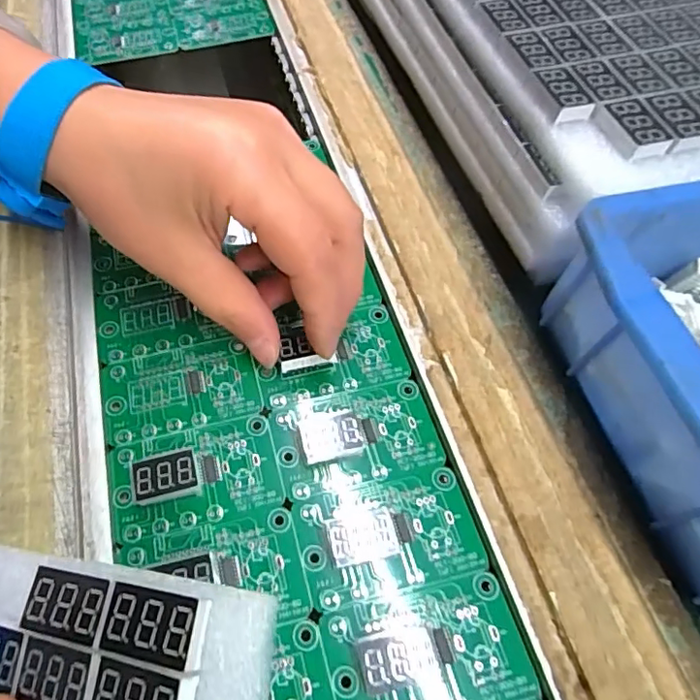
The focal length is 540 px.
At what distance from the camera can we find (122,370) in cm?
21.8

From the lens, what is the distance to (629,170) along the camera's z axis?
202mm

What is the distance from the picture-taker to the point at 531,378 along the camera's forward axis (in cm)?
22.1

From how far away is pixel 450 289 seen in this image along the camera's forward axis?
9.43 inches

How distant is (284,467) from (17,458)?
0.098 m

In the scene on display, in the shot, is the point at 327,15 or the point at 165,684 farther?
the point at 327,15

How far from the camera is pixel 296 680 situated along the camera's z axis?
17.6 centimetres

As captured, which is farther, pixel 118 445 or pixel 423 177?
pixel 423 177

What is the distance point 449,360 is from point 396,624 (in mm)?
97

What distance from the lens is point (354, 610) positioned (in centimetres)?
18.8

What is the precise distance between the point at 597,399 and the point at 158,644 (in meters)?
0.168

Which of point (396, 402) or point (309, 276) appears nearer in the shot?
point (309, 276)

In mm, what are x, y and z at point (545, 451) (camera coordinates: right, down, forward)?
(68, 36, 210)

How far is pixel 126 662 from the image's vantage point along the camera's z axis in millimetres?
117

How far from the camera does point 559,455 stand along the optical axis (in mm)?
209

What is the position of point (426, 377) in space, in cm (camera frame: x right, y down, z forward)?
(2.9, 1.0, 22.7)

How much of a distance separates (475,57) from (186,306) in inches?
6.49

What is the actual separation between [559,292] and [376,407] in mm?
83

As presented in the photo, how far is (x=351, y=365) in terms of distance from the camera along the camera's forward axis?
0.229m

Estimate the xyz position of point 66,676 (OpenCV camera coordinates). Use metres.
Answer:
(-0.065, 0.075, 0.121)

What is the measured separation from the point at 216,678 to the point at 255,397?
0.373ft

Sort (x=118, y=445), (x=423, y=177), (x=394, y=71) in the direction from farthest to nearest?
(x=394, y=71), (x=423, y=177), (x=118, y=445)

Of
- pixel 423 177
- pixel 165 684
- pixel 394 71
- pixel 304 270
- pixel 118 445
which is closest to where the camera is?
pixel 165 684
